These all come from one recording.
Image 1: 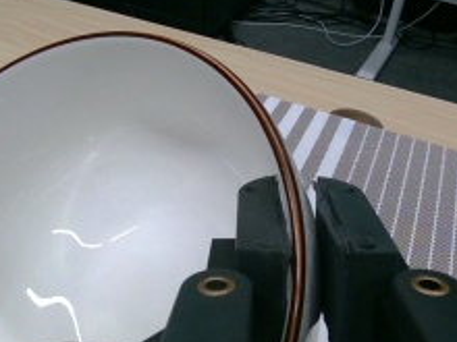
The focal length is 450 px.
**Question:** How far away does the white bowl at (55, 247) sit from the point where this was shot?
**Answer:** 16 centimeters

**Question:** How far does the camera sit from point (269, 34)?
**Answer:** 193 centimeters

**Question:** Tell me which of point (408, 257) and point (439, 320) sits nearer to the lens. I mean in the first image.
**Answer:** point (439, 320)

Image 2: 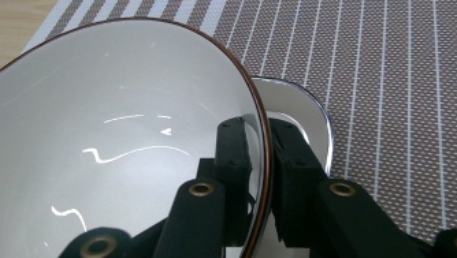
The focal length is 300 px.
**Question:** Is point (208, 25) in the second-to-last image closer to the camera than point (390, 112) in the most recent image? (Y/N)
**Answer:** N

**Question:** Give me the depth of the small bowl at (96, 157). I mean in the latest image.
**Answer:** 16 centimeters

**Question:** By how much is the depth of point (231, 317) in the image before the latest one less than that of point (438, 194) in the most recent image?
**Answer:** 6 centimeters

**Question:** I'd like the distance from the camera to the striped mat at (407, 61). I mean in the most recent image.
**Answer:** 16 centimeters

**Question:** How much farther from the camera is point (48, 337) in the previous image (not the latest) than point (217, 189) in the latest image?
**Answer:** 9 centimeters

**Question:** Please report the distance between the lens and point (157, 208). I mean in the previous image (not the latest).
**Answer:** 15 centimeters

